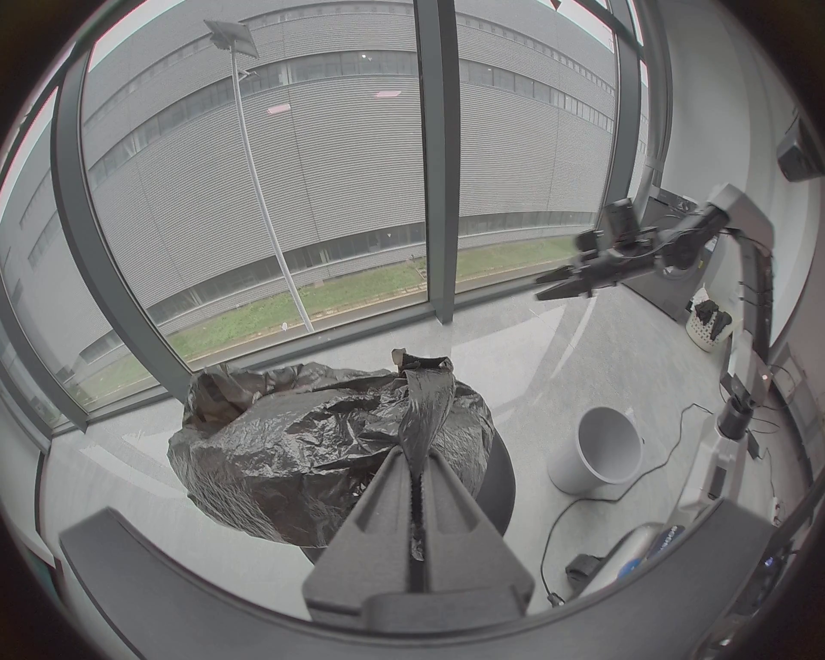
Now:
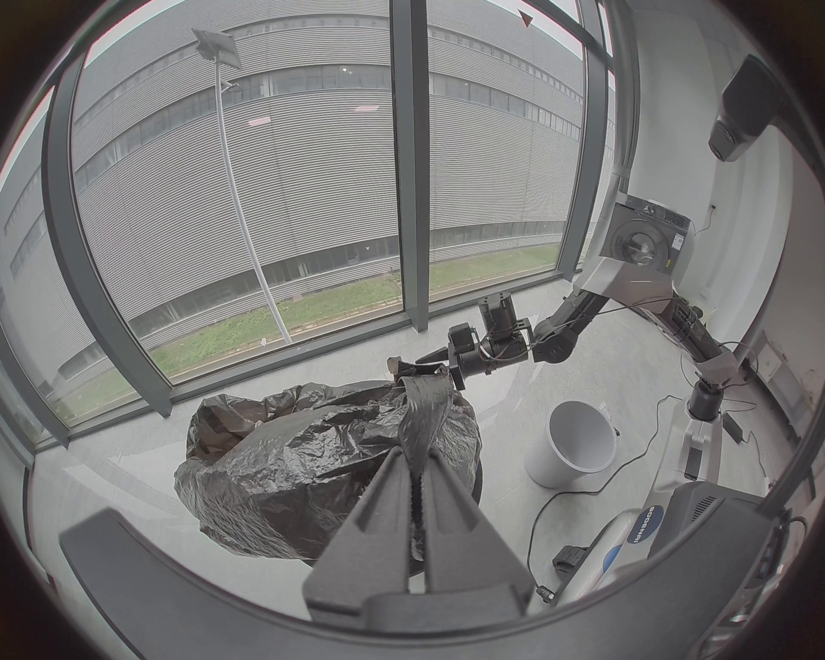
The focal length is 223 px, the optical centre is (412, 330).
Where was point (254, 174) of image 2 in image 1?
[273, 160]
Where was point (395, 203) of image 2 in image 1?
[423, 189]
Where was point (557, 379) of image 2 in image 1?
[584, 380]
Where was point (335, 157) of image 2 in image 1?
[358, 141]
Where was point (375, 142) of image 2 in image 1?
[398, 128]
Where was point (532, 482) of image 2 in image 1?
[553, 487]
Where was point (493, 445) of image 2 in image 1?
[514, 444]
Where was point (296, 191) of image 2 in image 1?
[318, 177]
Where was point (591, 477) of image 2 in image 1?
[613, 486]
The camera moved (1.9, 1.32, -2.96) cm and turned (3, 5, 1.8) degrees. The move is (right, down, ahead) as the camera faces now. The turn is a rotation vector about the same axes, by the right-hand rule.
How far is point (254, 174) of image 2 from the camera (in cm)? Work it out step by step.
In image 1: (273, 160)
Lens distortion: too large to triangulate
Estimated depth ≈ 56.8 cm
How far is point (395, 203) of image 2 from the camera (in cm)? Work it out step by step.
In image 1: (423, 189)
Lens distortion: too large to triangulate
Estimated depth ≈ 87.3 cm
